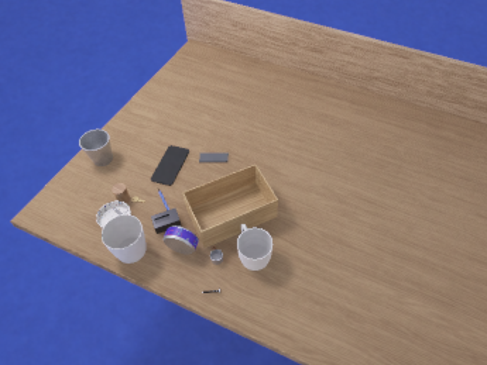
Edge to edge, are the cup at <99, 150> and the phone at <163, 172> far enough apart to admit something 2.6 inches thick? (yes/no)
Yes.

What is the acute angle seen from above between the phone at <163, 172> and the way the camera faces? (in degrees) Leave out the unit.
20

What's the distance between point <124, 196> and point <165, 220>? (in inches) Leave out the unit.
5.7

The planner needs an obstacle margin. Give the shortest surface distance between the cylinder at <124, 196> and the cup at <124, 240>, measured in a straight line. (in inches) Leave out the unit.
4.1

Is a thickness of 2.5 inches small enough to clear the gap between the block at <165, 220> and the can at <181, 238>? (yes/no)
No.

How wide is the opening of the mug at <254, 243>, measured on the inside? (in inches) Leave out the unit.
3.3

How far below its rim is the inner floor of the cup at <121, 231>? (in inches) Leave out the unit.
3.7

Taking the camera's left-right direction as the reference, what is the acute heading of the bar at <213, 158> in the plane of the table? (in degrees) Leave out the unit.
0

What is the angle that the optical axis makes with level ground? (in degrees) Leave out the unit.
53

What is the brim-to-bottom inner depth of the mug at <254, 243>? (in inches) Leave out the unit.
2.8

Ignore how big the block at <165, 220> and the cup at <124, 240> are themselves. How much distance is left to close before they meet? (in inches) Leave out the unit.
1.3

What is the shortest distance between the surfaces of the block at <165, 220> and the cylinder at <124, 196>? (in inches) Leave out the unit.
4.0

